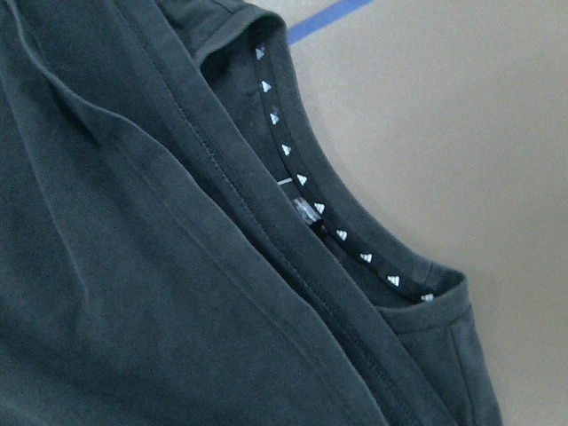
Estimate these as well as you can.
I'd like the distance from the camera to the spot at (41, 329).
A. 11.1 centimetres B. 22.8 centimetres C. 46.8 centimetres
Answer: B
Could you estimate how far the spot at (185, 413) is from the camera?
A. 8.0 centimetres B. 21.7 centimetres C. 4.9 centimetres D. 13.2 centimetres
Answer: B
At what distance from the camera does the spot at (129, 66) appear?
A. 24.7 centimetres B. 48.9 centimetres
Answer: A
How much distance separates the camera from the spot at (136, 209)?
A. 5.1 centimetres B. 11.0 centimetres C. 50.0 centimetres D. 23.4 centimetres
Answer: D
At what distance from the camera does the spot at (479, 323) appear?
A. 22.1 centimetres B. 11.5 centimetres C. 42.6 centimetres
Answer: A
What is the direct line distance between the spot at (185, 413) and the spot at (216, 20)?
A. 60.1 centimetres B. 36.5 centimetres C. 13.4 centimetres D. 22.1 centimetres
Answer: D
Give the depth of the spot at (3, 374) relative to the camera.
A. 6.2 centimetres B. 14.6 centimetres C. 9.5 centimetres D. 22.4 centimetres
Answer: D
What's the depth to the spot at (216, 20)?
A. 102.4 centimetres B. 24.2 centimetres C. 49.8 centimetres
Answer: B
